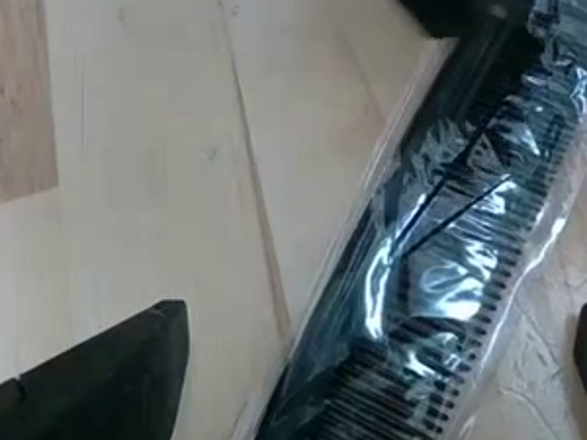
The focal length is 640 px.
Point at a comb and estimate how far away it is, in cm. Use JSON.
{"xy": [378, 376], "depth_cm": 11.1}
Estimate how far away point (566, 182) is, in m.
0.120
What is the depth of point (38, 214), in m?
0.136
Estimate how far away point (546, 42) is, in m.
0.125
